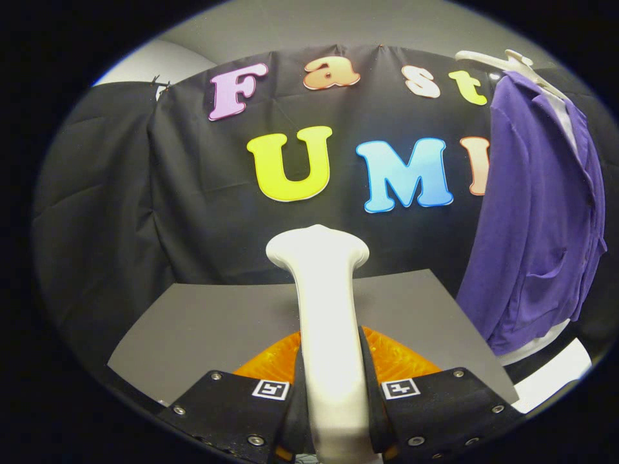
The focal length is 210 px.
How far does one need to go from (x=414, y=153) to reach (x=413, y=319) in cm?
69.6

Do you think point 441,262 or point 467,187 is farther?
point 441,262

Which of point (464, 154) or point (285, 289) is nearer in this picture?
point (285, 289)

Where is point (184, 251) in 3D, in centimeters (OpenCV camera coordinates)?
(-53.0, 8.3, 77.2)

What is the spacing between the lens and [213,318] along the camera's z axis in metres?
0.271

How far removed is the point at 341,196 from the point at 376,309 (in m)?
0.572

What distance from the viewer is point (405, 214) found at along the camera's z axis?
742 mm

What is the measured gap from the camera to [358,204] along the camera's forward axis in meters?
0.762

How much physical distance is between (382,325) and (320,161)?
0.668 metres

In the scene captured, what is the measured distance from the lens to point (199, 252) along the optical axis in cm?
78.4

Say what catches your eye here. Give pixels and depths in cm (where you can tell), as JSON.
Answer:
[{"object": "garment steamer", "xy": [324, 310]}, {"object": "white hanger", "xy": [510, 64]}, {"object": "purple garment", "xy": [530, 225]}, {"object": "grey tabletop", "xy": [207, 323], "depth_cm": 26.0}, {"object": "white hem", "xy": [536, 345]}, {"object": "white strip", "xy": [552, 379]}]

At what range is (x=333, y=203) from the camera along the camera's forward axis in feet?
2.529

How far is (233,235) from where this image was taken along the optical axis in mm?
775

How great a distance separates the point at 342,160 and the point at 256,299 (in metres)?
0.623

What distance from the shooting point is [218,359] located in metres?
0.191

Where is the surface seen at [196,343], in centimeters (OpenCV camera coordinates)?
(-16.0, 16.7, 21.6)

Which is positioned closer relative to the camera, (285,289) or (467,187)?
(285,289)

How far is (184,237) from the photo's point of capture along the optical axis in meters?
0.765
